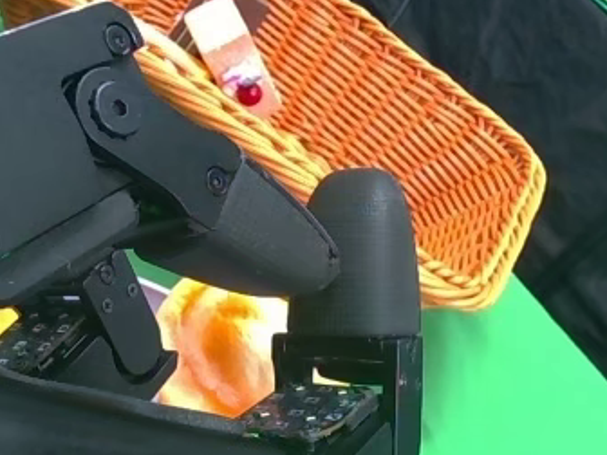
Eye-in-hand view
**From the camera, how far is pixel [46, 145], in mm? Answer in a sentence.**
The camera is separated from pixel [46, 145] by 89 mm.

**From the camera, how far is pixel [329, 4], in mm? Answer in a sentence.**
The camera is separated from pixel [329, 4] by 451 mm.

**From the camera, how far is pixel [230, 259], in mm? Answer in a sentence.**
The camera is separated from pixel [230, 259] by 112 mm.

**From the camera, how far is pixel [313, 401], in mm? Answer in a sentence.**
The camera is separated from pixel [313, 401] by 130 mm.

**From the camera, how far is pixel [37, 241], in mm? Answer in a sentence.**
The camera is separated from pixel [37, 241] by 89 mm.

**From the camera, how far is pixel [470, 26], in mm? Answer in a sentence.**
The camera is separated from pixel [470, 26] by 983 mm.

